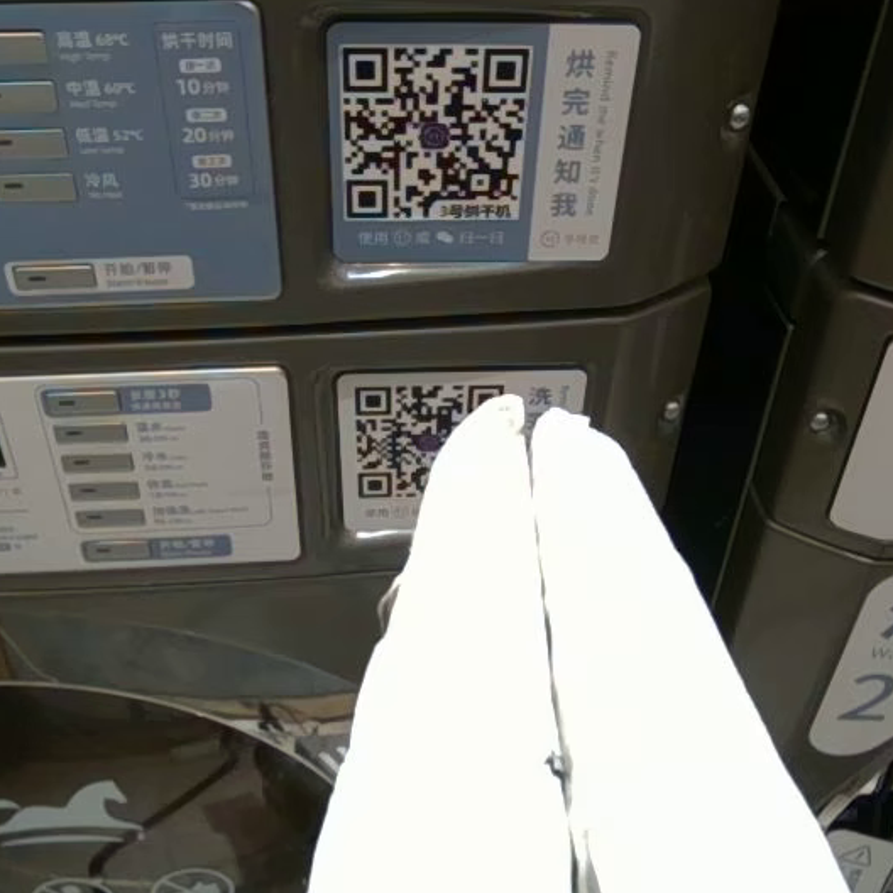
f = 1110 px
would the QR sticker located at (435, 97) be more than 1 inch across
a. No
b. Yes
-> b.
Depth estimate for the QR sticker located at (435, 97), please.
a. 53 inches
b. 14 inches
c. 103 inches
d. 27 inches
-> b.
